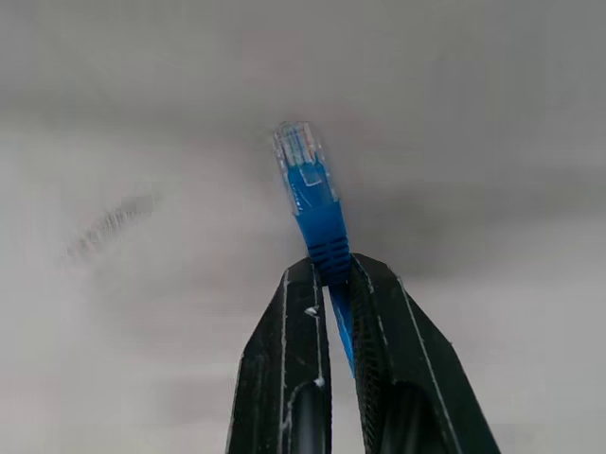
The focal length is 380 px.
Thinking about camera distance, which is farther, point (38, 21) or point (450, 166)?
point (450, 166)

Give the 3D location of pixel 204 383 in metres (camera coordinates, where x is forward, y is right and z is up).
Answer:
(0.111, -0.028, -0.047)

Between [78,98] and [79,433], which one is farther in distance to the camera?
[79,433]

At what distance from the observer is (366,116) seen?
95mm

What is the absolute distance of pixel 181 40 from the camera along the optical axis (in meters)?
0.084

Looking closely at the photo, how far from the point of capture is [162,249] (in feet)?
0.328

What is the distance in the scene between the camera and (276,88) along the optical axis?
0.090 m

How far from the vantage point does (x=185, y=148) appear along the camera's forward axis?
9.2cm

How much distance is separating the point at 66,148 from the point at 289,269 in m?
0.061

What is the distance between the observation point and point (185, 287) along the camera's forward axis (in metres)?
0.104

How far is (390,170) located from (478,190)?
2.7 centimetres

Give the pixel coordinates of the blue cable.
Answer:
(318, 208)

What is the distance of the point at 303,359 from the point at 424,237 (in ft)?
0.194

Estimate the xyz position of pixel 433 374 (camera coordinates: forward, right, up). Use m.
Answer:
(0.061, 0.022, -0.024)

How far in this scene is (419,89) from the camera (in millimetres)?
95

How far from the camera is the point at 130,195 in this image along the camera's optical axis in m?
0.095

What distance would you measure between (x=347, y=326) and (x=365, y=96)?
0.192 feet
